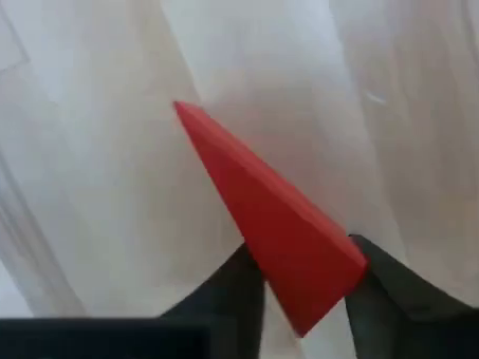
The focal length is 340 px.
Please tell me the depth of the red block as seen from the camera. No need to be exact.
About 3 inches
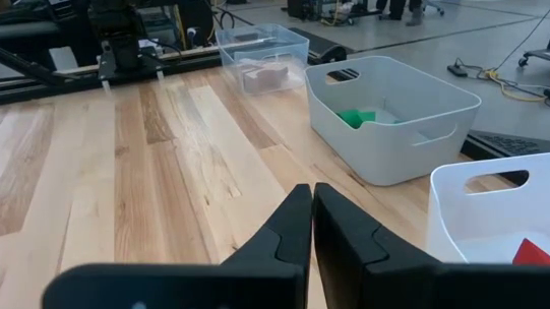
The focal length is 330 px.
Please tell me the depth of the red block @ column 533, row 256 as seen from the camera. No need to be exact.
About 9 inches
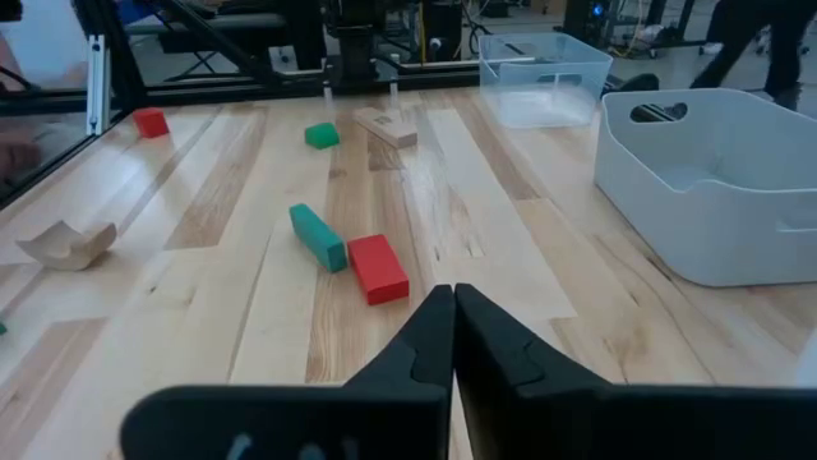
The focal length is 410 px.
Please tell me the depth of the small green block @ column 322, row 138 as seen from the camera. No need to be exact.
About 20 inches
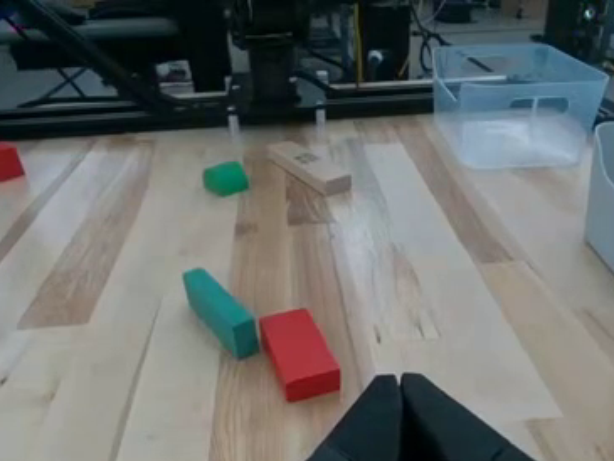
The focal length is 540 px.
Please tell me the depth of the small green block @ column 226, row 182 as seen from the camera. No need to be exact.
About 20 inches
